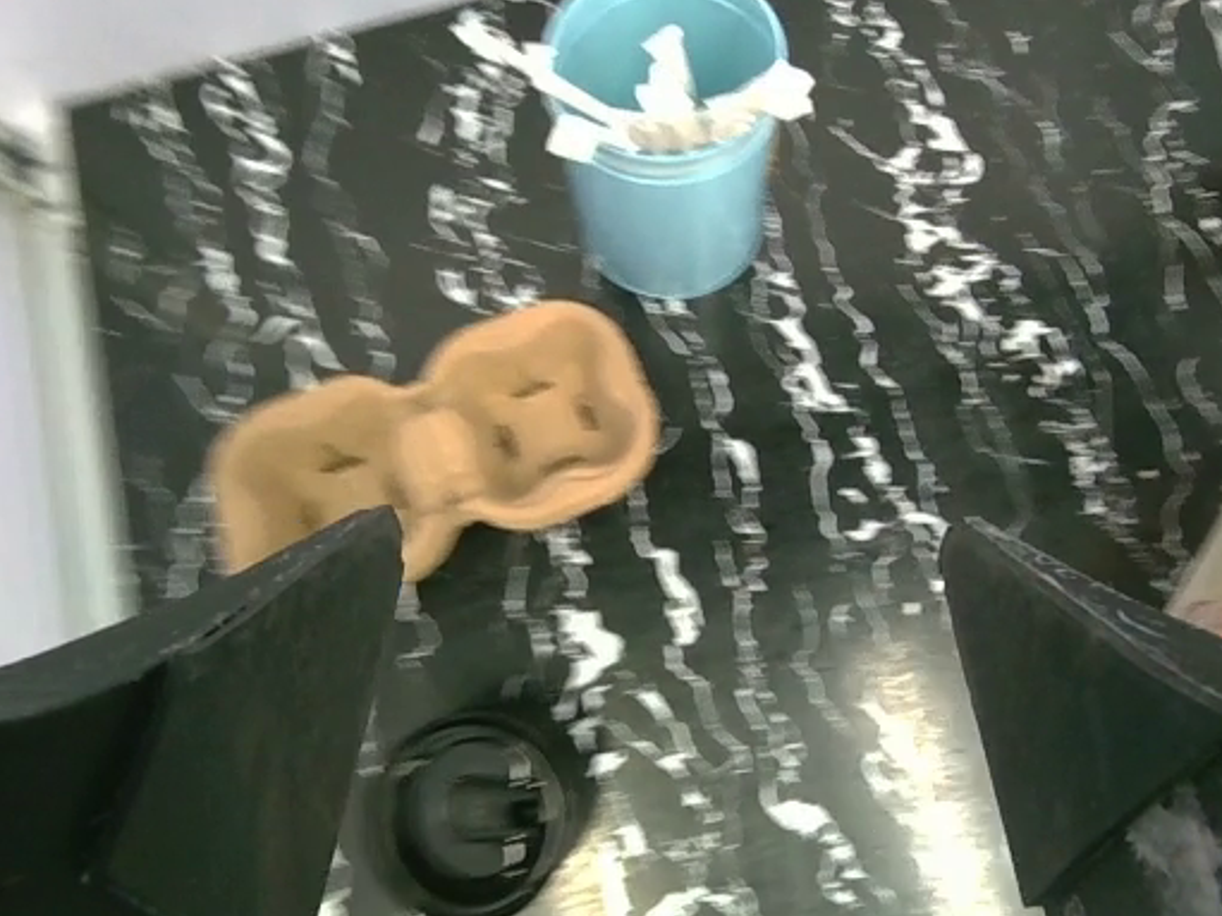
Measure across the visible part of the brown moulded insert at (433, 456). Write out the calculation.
True size ≈ 21.7 cm
Endpoints: (221, 535), (645, 378)
Size in the image = √((645 − 221)² + (535 − 378)²) = 452 px
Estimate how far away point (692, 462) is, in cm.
52.3
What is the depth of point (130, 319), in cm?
54.5
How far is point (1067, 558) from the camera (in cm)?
50.9
